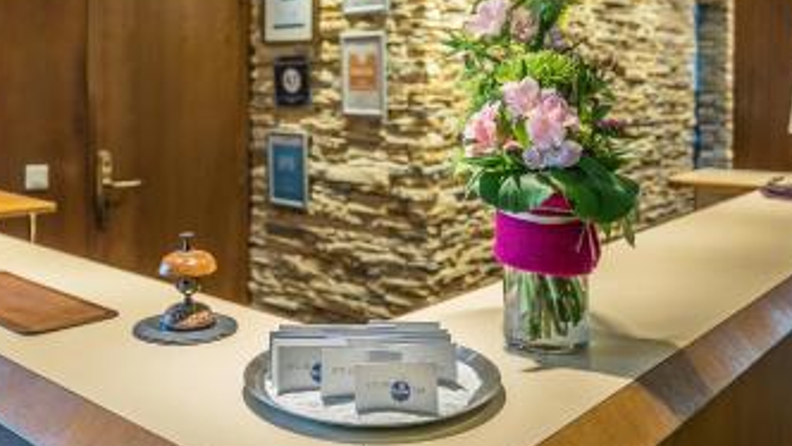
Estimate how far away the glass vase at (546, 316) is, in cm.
131.8
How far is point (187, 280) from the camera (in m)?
1.42
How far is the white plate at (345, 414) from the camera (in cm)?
109.4
